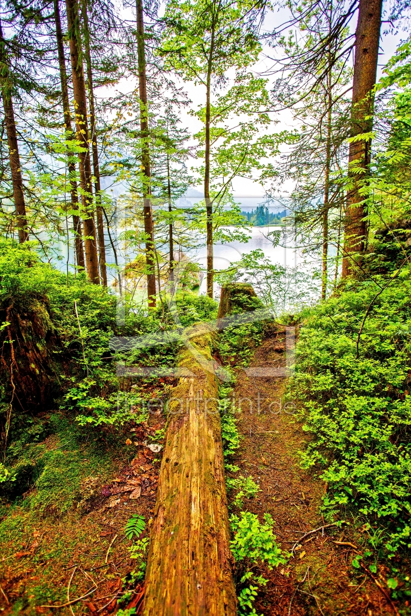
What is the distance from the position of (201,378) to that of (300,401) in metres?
1.58

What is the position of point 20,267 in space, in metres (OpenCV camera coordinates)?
(-2.48, -0.55, 3.50)

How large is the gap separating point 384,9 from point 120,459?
9.82m

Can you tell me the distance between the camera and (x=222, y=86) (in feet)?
33.8

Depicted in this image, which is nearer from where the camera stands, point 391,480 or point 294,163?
point 391,480

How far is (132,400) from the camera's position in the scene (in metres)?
3.80

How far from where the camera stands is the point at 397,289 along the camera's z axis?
4.47 metres

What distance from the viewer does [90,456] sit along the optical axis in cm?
305

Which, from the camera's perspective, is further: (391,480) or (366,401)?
(366,401)

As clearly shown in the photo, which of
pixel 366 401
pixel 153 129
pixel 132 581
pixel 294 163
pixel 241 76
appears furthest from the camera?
pixel 241 76

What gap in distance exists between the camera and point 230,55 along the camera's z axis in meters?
9.97

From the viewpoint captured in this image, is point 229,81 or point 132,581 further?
point 229,81

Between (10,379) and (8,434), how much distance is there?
0.59 metres

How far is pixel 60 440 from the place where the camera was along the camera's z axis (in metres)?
3.05

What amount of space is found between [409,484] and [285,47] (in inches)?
353

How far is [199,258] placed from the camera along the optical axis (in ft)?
34.2

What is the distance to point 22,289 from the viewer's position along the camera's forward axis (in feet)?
11.1

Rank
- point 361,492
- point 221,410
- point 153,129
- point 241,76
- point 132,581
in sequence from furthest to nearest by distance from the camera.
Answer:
point 241,76 > point 153,129 > point 221,410 > point 361,492 > point 132,581

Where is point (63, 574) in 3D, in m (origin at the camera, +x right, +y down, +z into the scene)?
(-1.13, 2.14, 2.10)

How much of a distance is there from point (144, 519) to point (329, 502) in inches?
72.5

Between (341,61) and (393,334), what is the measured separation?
1426cm

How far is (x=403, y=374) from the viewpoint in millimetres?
3002

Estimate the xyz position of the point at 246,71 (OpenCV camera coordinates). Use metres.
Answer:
(1.60, -9.26, 10.23)
